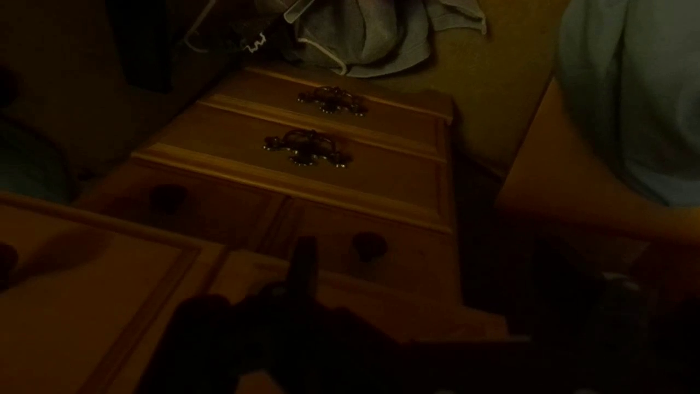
Q: Tell me how wide the round dark knob at (370, 245) is. Reply in plain English.
A: Roughly 2.8 cm.
Q: depth from camera for the round dark knob at (370, 245)
Reply in plain English.
A: Depth: 35.5 cm.
Q: The drawer at (212, 209) is how far from the camera? Reply in plain English.
A: Roughly 38.3 cm.
